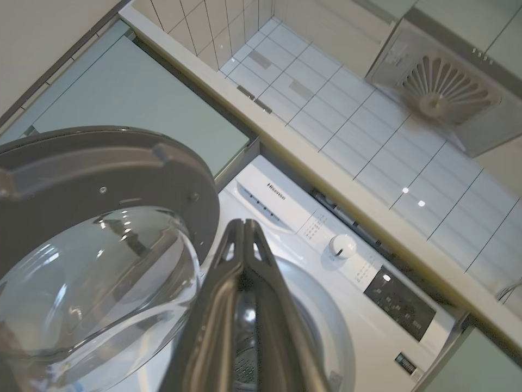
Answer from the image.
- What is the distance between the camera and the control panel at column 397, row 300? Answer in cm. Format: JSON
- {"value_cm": 53.2}
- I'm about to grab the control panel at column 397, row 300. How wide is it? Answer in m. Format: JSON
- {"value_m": 0.070}
